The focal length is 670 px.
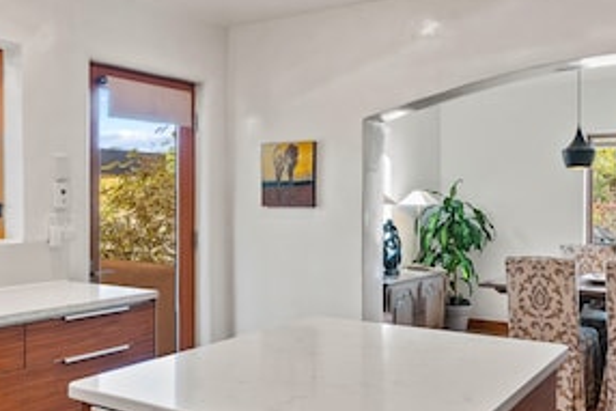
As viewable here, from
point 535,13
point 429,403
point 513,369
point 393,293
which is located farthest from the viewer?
point 393,293

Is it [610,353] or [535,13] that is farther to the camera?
[610,353]

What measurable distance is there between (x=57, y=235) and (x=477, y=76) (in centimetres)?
222

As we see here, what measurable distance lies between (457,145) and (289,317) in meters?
3.82

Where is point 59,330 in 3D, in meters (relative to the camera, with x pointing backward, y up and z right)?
(-2.58, -0.47, -0.94)

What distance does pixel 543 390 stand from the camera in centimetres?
180

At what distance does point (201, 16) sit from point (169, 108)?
1.96 ft

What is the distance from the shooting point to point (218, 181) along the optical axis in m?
4.30

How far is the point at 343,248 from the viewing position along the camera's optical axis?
12.8 ft

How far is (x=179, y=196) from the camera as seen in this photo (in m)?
4.17

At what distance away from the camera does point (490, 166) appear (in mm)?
7013

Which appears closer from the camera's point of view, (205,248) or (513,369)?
(513,369)

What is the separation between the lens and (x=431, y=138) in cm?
724

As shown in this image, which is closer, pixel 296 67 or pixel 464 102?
pixel 296 67

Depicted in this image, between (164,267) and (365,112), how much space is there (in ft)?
4.94

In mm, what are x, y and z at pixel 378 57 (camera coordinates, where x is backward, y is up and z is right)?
(-3762, 831, 394)

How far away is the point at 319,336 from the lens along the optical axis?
2.06 meters

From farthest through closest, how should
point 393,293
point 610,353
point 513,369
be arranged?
point 393,293
point 610,353
point 513,369

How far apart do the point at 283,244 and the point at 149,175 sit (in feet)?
2.93

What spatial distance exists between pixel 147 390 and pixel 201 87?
9.96 ft

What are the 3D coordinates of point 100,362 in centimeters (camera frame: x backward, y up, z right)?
(-276, -64, -84)

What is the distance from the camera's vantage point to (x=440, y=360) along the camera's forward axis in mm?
1754

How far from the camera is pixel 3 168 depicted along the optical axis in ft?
10.6
